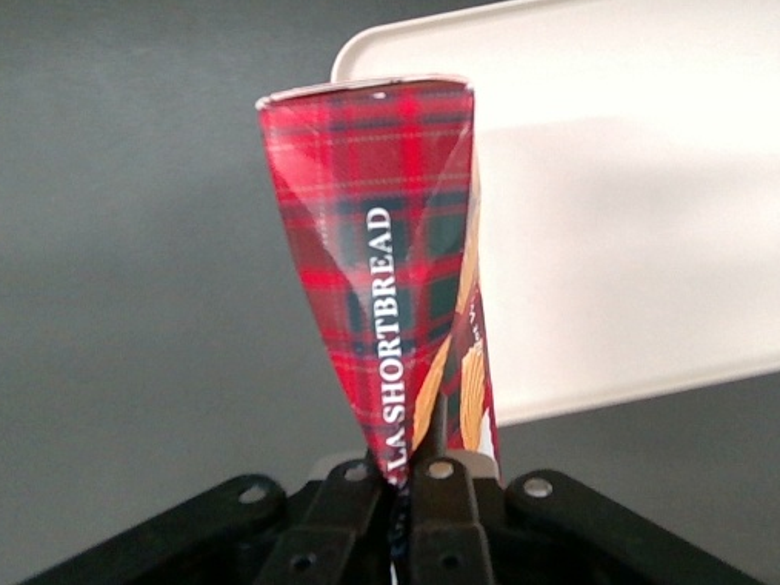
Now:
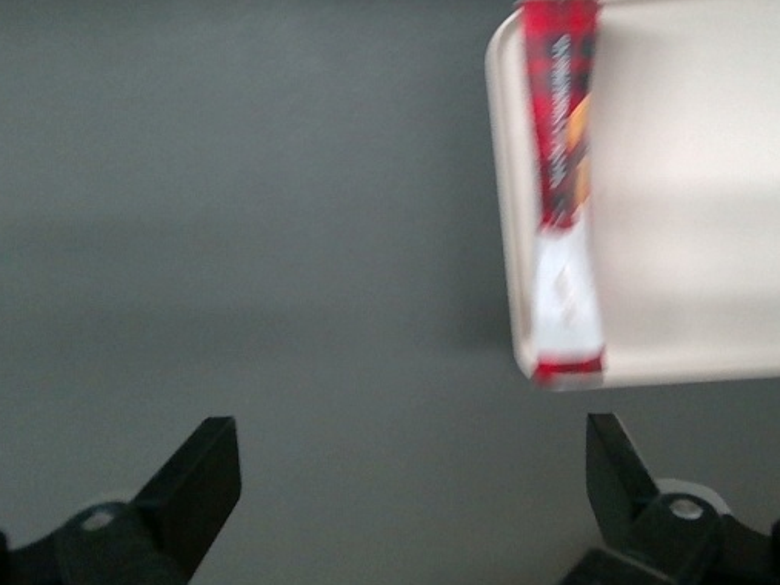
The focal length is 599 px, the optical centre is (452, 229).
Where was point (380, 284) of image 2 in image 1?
[240, 350]
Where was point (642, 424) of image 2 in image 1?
[545, 464]
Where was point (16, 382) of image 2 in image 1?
out of view
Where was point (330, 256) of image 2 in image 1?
[178, 325]
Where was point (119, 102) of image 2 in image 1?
out of view
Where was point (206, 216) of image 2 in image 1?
[25, 296]
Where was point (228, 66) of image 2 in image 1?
[27, 122]
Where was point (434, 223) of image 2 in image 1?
[292, 277]
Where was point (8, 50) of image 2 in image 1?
out of view
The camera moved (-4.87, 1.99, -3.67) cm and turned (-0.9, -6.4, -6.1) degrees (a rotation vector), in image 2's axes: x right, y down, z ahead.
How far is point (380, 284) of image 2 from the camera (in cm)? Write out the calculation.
Match in image 1: (240, 350)
Lens distortion: small
Without the rotation = (240, 350) rotated by (0.9, 6.4, 6.1) degrees = (302, 318)
Parallax in x = 302 − 380 = -78 px
Pixels from centre = 302 − 452 = -150 px
Depth = (focal length × move right − pixels from centre × move ahead) / parallax = (599 × (-4.87) − (-150) × (-3.67)) / (-78) = (-2917.13 − 550.5) / (-78) = -3467.63 / (-78) = 44.5 cm
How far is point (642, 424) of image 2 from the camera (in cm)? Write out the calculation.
Match in image 1: (545, 464)
Lens distortion: small
Without the rotation = (545, 464) rotated by (0.9, 6.4, 6.1) degrees = (588, 470)
Parallax in x = 588 − 642 = -54 px
Pixels from centre = 588 − 452 = 136 px
Depth = (focal length × move right − pixels from centre × move ahead) / parallax = (599 × (-4.87) − 136 × (-3.67)) / (-54) = (-2917.13 − (-499.12)) / (-54) = -2418.01 / (-54) = 44.8 cm
